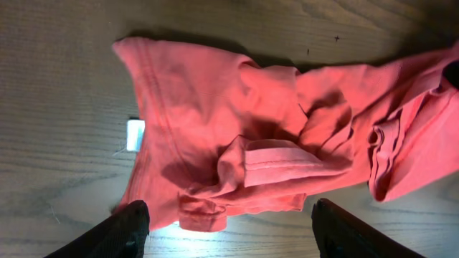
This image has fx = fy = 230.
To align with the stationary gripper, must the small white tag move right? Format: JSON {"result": true}
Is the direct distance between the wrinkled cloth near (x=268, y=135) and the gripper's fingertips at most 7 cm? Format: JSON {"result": false}
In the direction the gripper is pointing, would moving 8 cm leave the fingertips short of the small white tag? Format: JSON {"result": true}
